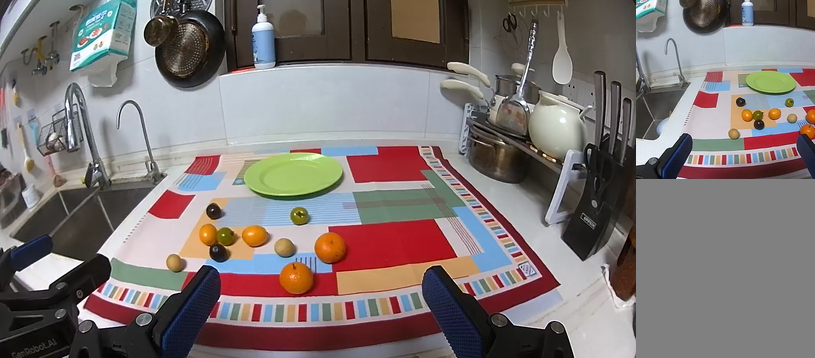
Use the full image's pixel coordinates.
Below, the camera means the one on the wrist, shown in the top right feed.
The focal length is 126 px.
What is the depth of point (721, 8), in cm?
45.5
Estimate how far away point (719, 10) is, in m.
0.456
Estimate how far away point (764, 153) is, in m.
0.259
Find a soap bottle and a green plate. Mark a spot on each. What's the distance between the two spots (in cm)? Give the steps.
Soap bottle: pixel (747, 10), depth ≈ 50.5 cm
Green plate: pixel (770, 81), depth ≈ 55.1 cm
Gap across the image ≈ 36.8 cm
Depth gap = 55.1 - 50.5 = 4.6 cm
Total distance = √(gap across the image² + depth gap²) = √(36.8² + 4.6²) = 37.1 cm
